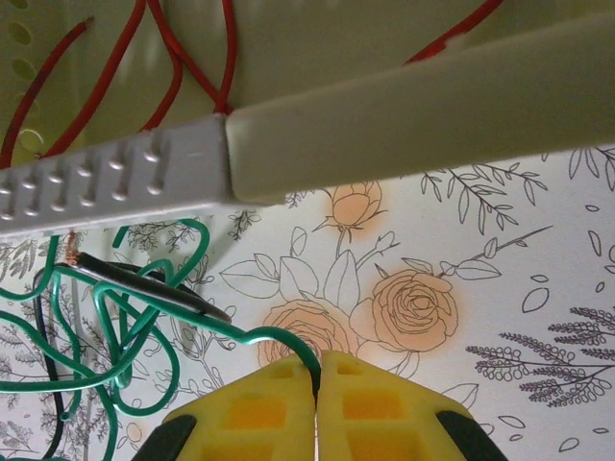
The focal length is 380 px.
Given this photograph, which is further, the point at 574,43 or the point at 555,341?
the point at 555,341

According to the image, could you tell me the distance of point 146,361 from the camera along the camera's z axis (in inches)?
6.40

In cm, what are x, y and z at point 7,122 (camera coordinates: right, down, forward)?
(-11.9, -4.2, 14.5)

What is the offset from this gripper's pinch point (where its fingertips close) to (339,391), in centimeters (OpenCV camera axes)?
(0.4, -0.5, -2.3)

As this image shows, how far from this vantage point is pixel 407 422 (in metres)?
0.061

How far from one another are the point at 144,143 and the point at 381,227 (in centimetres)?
8.5

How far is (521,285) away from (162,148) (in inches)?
3.97

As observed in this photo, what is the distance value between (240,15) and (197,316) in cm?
10.8

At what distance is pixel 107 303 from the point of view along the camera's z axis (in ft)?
0.559

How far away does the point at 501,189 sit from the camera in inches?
4.20

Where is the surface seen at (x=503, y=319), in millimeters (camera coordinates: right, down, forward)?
(56, 26, 107)

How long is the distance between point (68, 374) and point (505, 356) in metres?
0.194

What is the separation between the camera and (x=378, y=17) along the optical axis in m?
0.116

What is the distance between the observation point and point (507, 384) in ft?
0.352

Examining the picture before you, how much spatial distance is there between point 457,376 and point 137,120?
6.05 inches

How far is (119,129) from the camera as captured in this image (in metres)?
0.160

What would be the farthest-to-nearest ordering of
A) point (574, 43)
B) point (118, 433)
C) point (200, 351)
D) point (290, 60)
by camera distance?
point (118, 433) → point (200, 351) → point (290, 60) → point (574, 43)

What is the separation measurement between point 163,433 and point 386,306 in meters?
0.079

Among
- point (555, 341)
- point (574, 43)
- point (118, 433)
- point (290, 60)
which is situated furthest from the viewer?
point (118, 433)

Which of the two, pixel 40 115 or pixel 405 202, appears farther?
pixel 40 115

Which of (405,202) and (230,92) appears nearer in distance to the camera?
(405,202)

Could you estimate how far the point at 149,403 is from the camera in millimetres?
163

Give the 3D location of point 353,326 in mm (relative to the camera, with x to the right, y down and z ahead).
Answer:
(14, 32, 125)

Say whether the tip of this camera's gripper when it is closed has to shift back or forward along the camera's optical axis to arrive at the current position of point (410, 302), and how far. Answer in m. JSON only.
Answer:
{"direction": "forward", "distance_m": 0.024}

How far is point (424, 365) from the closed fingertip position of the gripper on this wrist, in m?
0.042

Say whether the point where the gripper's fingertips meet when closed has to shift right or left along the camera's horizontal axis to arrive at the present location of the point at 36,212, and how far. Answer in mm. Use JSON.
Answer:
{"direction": "left", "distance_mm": 44}

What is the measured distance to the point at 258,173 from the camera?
4.3 centimetres
